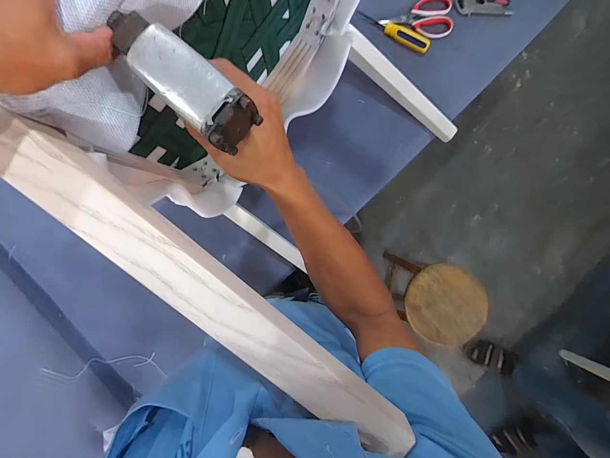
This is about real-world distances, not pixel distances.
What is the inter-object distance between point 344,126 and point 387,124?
102 millimetres

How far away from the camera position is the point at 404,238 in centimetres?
142.5

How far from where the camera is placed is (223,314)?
21.1 cm

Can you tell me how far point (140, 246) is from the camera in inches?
8.35

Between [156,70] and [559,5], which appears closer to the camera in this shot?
[156,70]

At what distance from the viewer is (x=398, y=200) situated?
1.43m

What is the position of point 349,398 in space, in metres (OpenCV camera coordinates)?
(0.032, 0.121, 0.209)

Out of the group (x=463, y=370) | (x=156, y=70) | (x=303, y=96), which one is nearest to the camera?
(x=156, y=70)

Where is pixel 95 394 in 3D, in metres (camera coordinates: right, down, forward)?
(-0.497, 0.393, 0.695)

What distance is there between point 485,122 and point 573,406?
119.3cm

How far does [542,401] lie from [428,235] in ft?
2.51

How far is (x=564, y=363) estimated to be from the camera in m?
1.41

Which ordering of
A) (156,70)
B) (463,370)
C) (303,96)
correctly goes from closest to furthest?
(156,70)
(303,96)
(463,370)

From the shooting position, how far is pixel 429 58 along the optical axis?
719 millimetres

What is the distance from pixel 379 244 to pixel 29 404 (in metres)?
1.30

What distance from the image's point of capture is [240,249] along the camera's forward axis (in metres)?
0.73

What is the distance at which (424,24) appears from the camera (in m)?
0.72

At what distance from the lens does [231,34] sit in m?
0.45

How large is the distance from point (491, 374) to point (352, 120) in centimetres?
130.7

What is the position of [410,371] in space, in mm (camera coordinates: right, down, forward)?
(104, 141, 289)

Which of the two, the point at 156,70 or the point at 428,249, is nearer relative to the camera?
the point at 156,70

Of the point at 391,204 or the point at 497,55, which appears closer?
the point at 497,55

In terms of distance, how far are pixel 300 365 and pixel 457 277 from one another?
939 millimetres
